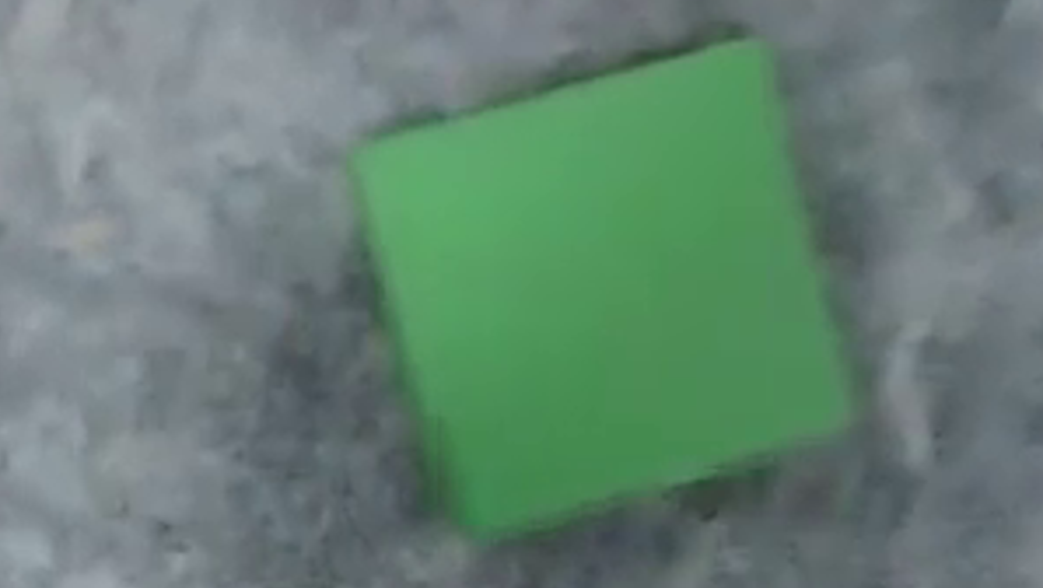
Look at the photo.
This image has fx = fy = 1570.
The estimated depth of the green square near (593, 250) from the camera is 0.133 m.
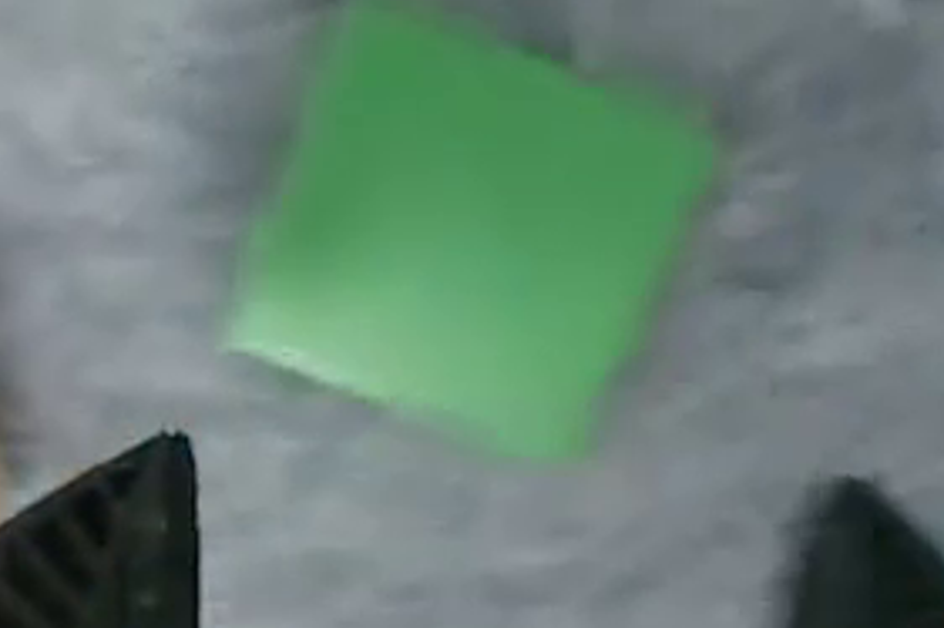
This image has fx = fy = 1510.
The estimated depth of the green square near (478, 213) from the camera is 0.139 m.
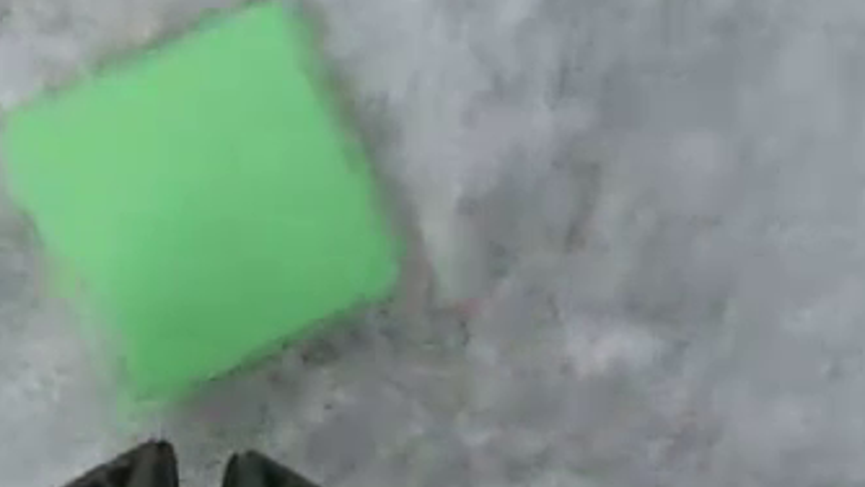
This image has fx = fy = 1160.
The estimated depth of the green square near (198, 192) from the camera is 0.130 m.
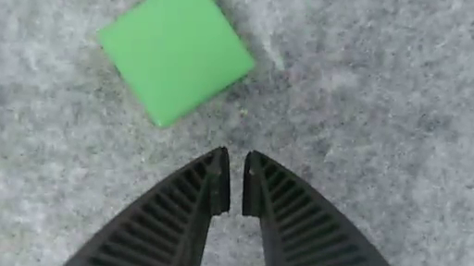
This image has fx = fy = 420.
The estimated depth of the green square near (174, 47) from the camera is 0.127 m.
